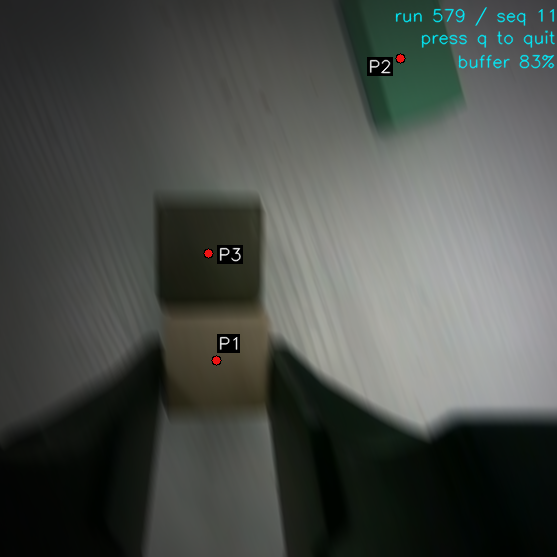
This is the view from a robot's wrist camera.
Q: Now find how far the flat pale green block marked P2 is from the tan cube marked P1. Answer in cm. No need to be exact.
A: 13 centimetres.
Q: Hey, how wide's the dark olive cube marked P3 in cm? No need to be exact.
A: 3 centimetres.
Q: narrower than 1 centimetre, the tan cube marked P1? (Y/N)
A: N.
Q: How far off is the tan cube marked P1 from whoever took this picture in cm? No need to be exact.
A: 13 centimetres.
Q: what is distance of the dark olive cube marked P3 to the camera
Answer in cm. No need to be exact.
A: 12 centimetres.
